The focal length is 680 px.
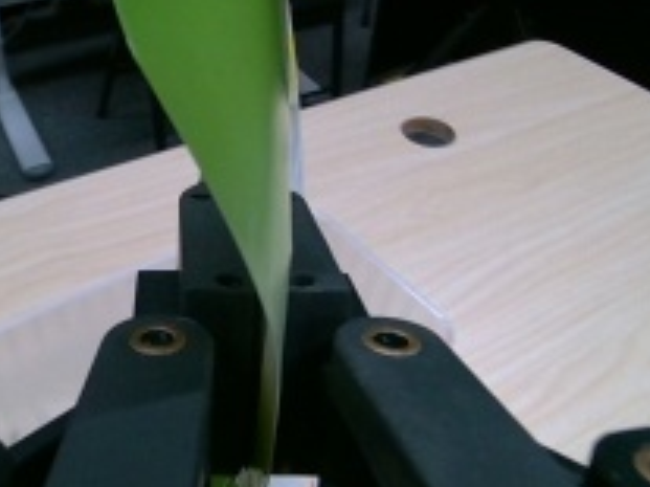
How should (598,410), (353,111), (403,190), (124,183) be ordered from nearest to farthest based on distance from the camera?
(598,410) → (124,183) → (403,190) → (353,111)

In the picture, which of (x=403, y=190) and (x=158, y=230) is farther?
(x=403, y=190)

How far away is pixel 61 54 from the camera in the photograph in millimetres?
1969

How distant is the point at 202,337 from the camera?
0.077 metres

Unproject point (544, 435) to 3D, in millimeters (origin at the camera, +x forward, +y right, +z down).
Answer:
(443, 128, 115)

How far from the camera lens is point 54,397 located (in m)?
0.382

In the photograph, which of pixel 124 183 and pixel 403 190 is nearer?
pixel 124 183

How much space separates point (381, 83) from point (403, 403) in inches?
65.31

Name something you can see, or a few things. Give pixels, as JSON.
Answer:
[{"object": "green pouch", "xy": [227, 64]}]

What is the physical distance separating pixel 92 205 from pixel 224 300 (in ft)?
1.609

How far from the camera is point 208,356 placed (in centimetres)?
7.4

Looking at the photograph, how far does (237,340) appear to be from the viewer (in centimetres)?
8.4

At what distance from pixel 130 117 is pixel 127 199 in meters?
1.303

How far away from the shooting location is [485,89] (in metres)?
0.742

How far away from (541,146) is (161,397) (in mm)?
652

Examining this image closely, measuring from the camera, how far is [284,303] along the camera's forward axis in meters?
0.085

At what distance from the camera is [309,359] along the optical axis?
0.088 m

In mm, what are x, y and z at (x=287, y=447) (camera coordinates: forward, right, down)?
(91, -5, 27)
